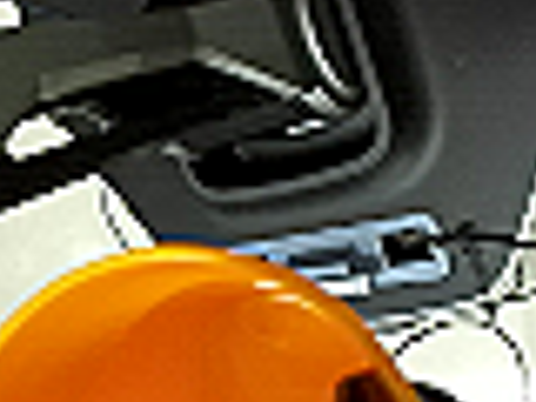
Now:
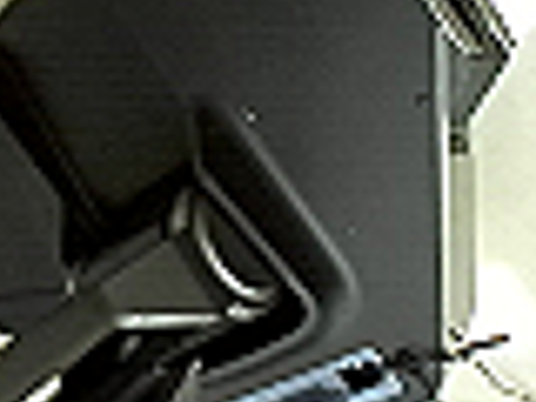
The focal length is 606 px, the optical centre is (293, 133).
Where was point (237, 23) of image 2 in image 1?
out of view
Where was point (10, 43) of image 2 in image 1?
out of view
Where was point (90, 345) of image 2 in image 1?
[141, 44]
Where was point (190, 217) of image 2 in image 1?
out of view
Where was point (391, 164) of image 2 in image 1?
out of view
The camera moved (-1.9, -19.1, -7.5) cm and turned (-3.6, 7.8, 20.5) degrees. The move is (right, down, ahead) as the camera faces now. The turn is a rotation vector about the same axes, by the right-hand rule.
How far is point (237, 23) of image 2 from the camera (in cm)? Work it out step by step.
Match in image 1: out of view, so can't triangulate
Depth ≈ 49.2 cm
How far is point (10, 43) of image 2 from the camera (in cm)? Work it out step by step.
Match in image 1: out of view, so can't triangulate
Depth ≈ 63.6 cm
